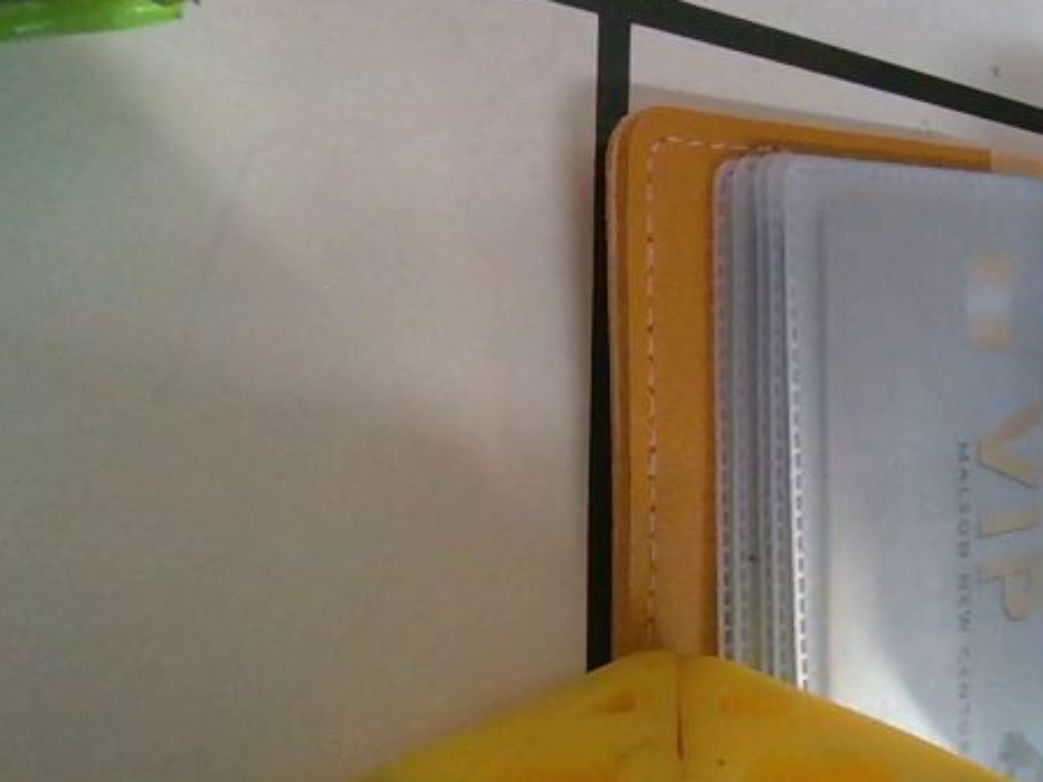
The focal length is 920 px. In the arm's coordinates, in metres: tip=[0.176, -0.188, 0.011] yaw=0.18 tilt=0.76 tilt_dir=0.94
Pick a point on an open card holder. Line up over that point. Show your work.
Open card holder: pixel (660, 387)
Spot straight below the gripper: (640, 690)
Offset right in the picture: about -0.001 m
Offset up in the picture: about 0.032 m
Picture right, in the arm's axes = (cos(yaw), sin(yaw)) = (cos(0.18), sin(0.18)) = (0.984, 0.179)
Picture up, in the arm's axes = (-sin(yaw), cos(yaw)) = (-0.179, 0.984)
Move = offset right * picture right + offset up * picture up = -0.001 * (0.984, 0.179) + 0.032 * (-0.179, 0.984) = (-0.007, 0.031) m
Goal = tip + move = (0.176, -0.188) + (-0.007, 0.031) = (0.169, -0.157) m
Distance to move = sqrt((-0.007)^2 + 0.031^2) = 0.032 m
Lined up to begin with (within 0.02 m)? 0.032 >= 0.02, so no
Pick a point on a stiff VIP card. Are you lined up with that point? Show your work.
Stiff VIP card: pixel (962, 503)
Spot straight below the gripper: (640, 690)
Offset right in the picture: about 0.036 m
Offset up in the picture: about 0.019 m
Picture right, in the arm's axes = (cos(yaw), sin(yaw)) = (cos(0.18), sin(0.18)) = (0.984, 0.179)
Picture up, in the arm's axes = (-sin(yaw), cos(yaw)) = (-0.179, 0.984)
Move = offset right * picture right + offset up * picture up = 0.036 * (0.984, 0.179) + 0.019 * (-0.179, 0.984) = (0.032, 0.025) m
Goal = tip + move = (0.176, -0.188) + (0.032, 0.025) = (0.208, -0.163) m
Distance to move = sqrt(0.032^2 + 0.025^2) = 0.041 m
Lined up (within 0.02 m)? 0.041 >= 0.02, so no
